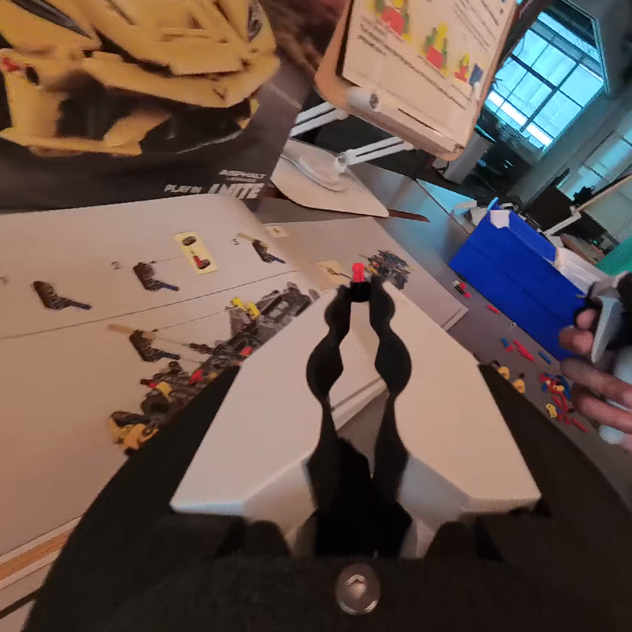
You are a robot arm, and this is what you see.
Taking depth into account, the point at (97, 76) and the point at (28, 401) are 16.7 centimeters apart.
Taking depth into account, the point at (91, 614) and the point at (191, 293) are 20.3 centimeters apart.
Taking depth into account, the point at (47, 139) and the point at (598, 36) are 657.1 centimeters apart.
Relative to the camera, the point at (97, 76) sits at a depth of 21.6 centimeters.
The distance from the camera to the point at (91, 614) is 5.3 centimeters.
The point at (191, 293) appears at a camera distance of 24.4 centimeters.
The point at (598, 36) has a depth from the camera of 437.3 centimeters.
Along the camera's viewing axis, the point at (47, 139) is 22.2 centimeters out.
